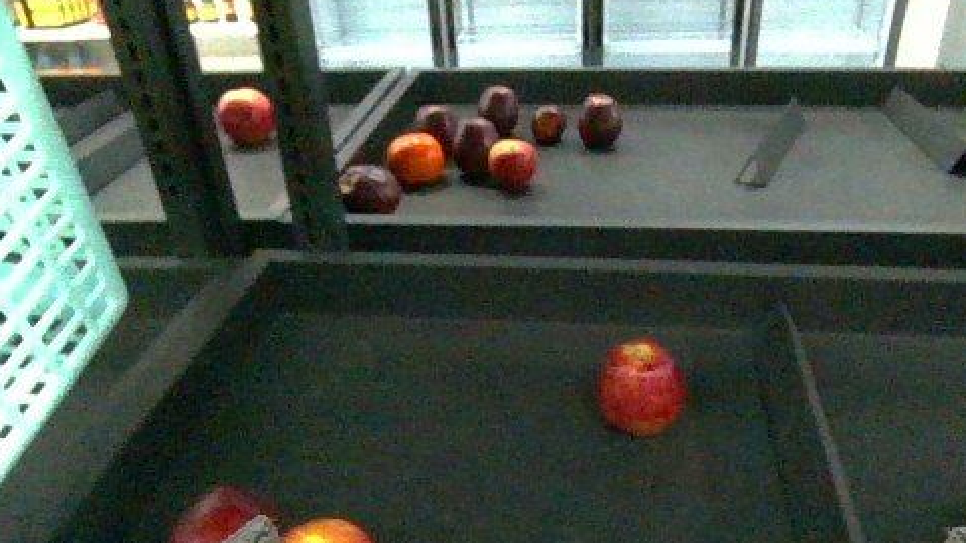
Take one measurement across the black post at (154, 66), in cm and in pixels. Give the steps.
Real size ~ 7.5 cm
Endpoints: (123, 75), (197, 54)
Size in the image = sqrt((197 - 123)**2 + (75 - 54)**2) = 77 px
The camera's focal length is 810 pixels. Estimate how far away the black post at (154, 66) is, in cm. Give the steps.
Depth = focal length * real size / size in the image = 810 * 7.5 / 77 = 78.9 cm
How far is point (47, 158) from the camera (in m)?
0.397
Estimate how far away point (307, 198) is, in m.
0.906
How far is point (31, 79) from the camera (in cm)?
38.2
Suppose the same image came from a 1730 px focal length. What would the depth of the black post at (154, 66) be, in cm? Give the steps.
Depth = focal length * real size / size in the image = 1730 * 7.5 / 77 = 168.5 cm
